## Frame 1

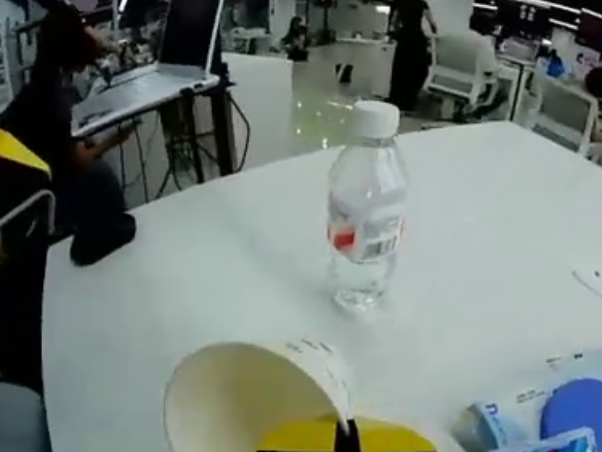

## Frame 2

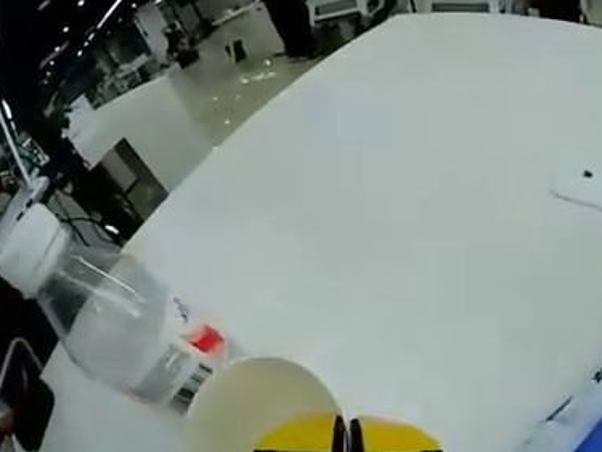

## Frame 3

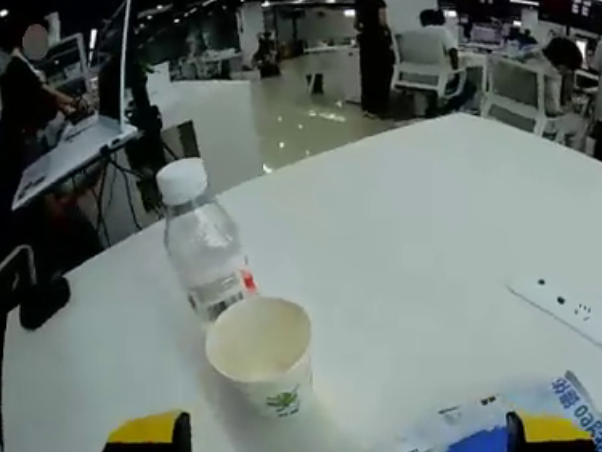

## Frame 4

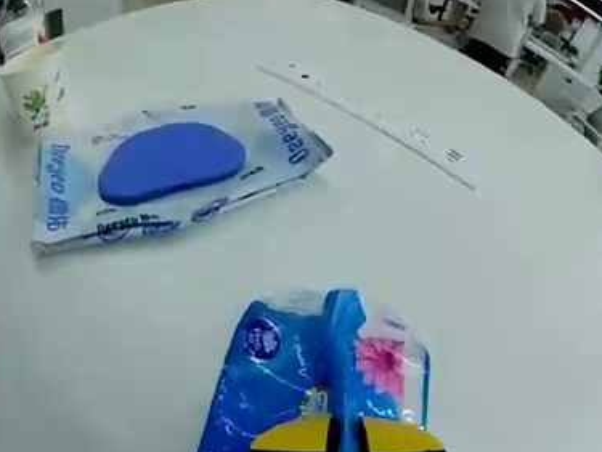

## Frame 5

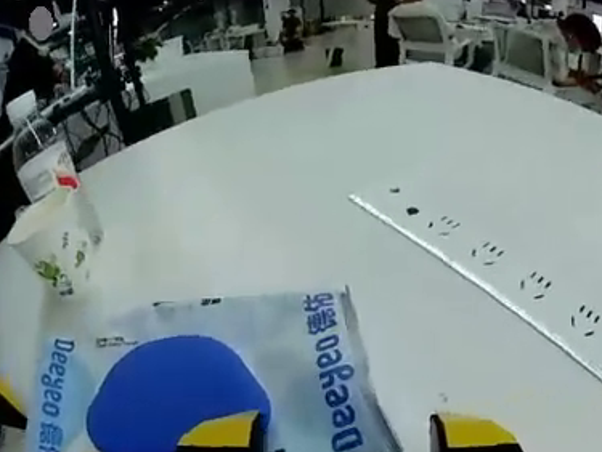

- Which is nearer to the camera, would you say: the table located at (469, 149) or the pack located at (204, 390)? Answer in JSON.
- {"value": "pack"}
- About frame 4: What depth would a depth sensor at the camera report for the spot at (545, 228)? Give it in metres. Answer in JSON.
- {"value_m": 0.284}
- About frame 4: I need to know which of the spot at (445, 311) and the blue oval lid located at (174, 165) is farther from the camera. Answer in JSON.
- {"value": "blue oval lid located at (174, 165)"}
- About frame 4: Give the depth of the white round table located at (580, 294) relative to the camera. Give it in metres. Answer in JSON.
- {"value_m": 0.232}
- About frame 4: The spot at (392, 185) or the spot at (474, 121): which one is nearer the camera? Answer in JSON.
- {"value": "spot at (392, 185)"}
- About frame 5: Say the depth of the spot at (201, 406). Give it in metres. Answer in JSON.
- {"value_m": 0.145}
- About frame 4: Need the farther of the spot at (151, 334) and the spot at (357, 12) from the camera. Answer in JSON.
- {"value": "spot at (357, 12)"}
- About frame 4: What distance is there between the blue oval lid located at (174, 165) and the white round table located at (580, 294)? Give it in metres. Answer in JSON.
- {"value_m": 0.361}
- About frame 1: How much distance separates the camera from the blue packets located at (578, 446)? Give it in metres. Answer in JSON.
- {"value_m": 0.109}
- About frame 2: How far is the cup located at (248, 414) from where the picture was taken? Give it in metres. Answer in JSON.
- {"value_m": 0.127}
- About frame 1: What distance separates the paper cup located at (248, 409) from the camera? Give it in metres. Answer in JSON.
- {"value_m": 0.112}
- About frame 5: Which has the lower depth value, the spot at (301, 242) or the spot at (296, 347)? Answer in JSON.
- {"value": "spot at (296, 347)"}
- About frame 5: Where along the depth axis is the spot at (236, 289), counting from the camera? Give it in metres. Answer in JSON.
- {"value_m": 0.230}
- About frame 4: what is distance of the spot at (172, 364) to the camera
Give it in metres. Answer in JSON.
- {"value_m": 0.150}
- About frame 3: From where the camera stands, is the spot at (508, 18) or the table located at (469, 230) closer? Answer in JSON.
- {"value": "table located at (469, 230)"}
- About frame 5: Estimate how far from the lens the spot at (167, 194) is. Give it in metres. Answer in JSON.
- {"value_m": 0.377}
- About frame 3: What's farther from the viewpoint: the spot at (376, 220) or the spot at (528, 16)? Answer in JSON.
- {"value": "spot at (528, 16)"}
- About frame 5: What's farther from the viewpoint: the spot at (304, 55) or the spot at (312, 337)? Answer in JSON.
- {"value": "spot at (304, 55)"}
